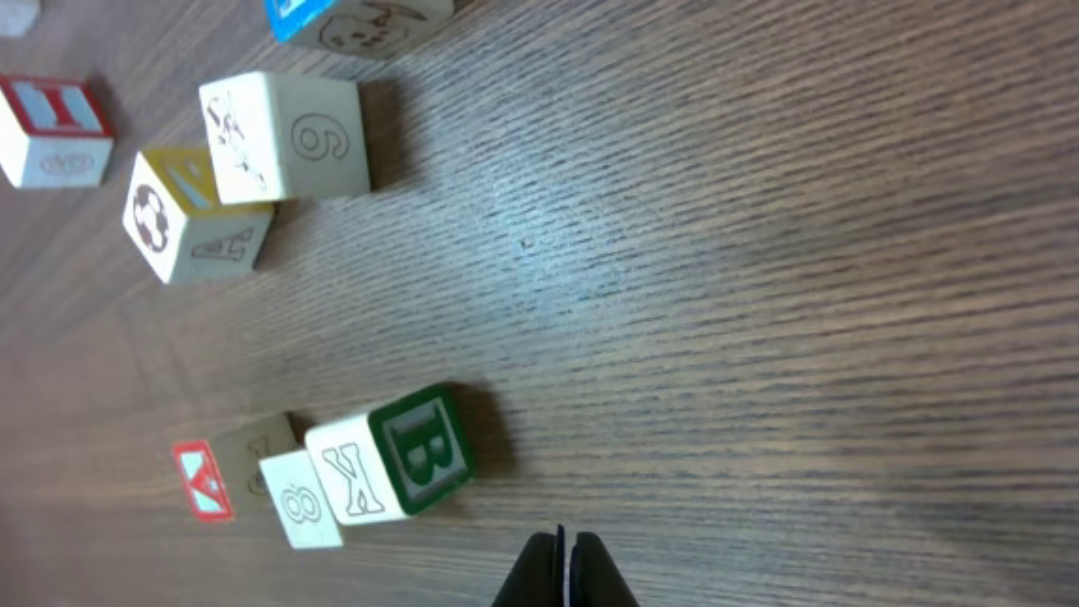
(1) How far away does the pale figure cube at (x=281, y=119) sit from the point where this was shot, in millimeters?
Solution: About 147 millimeters
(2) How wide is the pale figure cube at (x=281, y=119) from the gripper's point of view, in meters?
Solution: About 0.038 meters
